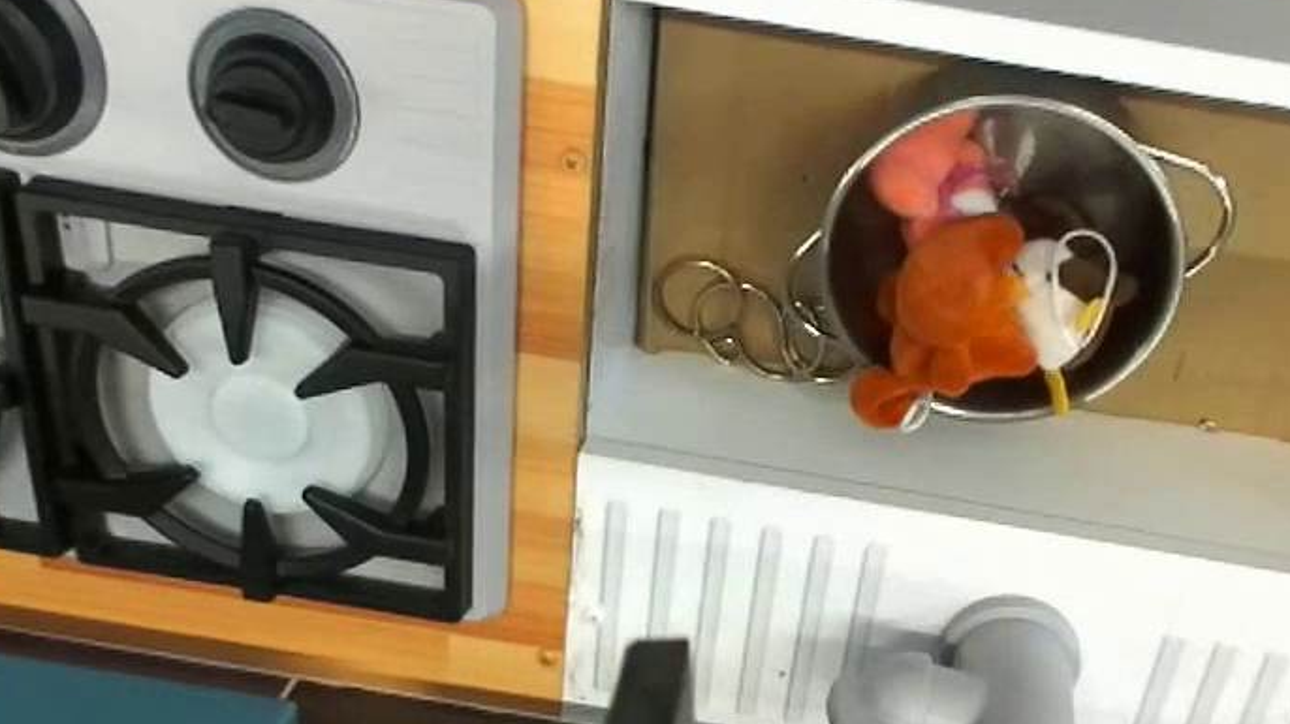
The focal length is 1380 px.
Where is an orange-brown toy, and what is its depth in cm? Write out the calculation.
Location: (961, 346)
Endpoints: (910, 252), (966, 388)
Size in the image = sqrt((966 - 910)^2 + (388 - 252)^2) = 147 px
Actual size: about 4.8 cm
Distance from the camera = focal length * actual size / size in the image = 1380 * 4.8 / 147 = 45.1 cm
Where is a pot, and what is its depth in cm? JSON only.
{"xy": [1052, 125], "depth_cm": 43.5}
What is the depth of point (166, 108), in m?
0.40
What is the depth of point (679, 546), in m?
0.49
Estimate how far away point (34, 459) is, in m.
0.46
